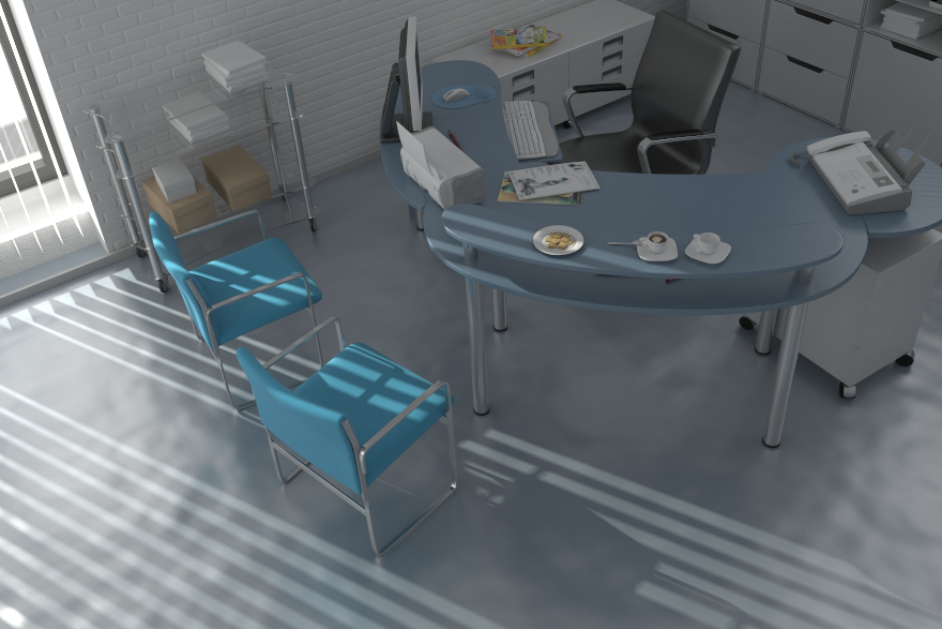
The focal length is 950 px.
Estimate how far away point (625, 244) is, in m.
2.95
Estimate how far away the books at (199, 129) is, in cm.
436.1
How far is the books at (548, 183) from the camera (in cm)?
355.1
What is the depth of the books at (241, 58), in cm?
431.0
